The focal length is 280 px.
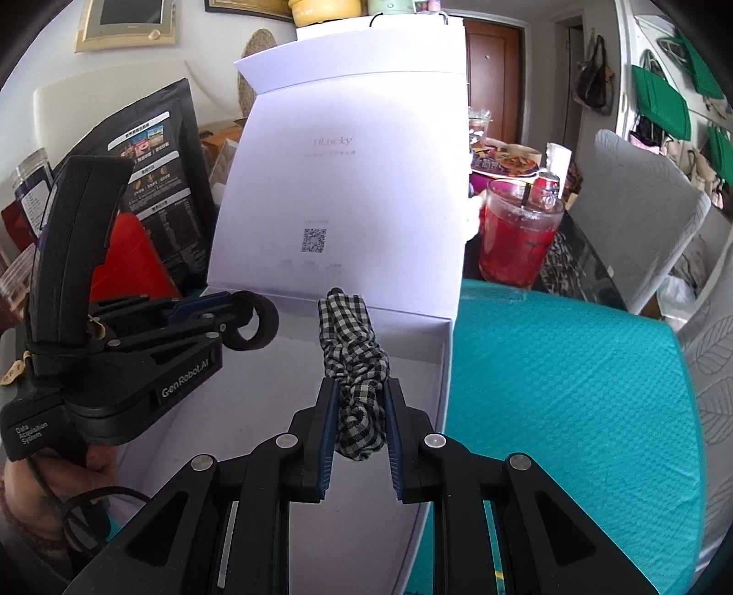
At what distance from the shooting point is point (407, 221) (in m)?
0.19

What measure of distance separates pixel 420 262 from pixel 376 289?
0.119 feet

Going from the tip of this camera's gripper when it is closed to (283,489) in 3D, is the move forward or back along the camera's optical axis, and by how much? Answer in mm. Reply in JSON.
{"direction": "back", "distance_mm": 70}

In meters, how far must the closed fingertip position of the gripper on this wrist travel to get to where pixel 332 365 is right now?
0.02

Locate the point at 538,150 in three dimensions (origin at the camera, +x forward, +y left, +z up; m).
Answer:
(2.293, -1.988, 1.809)

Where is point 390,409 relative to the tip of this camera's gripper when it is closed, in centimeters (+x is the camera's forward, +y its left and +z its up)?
(-3.6, -0.9, 0.3)

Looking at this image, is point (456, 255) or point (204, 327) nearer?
point (204, 327)

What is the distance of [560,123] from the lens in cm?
175.2

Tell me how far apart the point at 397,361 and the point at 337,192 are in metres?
0.14

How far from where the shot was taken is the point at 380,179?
0.641 ft

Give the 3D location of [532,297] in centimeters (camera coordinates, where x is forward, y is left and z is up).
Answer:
(25.4, -17.9, 1.6)

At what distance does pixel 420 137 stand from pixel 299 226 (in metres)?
0.12

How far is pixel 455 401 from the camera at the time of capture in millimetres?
202

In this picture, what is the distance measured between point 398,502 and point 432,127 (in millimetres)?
274

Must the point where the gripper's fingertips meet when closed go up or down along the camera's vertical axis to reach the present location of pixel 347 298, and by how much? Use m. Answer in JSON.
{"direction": "up", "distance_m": 0.045}

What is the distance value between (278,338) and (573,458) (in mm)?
278

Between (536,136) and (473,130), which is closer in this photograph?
(473,130)

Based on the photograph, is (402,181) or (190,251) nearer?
(402,181)

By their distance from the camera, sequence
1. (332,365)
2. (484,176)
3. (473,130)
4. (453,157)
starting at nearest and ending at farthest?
(332,365)
(453,157)
(484,176)
(473,130)

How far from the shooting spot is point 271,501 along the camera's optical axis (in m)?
0.05

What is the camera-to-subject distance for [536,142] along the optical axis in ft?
7.50

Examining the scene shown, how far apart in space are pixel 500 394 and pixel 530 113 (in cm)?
358.5

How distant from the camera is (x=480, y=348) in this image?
23.0cm

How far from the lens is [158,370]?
0.09m

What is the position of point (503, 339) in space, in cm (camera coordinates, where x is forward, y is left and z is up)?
(23.1, -13.0, -2.4)

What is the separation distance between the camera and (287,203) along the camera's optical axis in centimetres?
21.7

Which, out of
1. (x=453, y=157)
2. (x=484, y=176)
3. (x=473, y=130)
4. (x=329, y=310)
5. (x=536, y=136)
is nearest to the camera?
(x=329, y=310)
